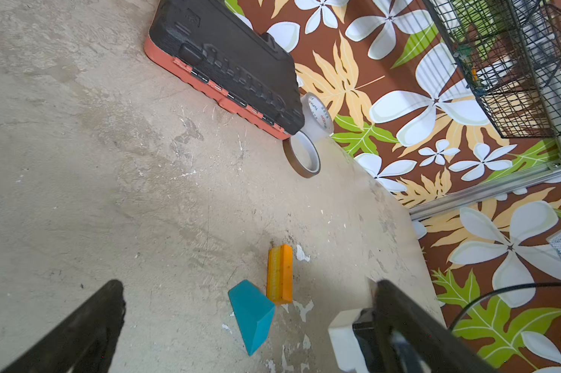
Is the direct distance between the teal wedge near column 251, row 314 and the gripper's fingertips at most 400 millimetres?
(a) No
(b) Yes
(b)

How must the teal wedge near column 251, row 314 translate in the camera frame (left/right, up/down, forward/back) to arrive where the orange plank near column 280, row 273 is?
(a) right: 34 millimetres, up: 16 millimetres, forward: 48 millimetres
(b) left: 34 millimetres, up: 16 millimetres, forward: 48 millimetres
(a)

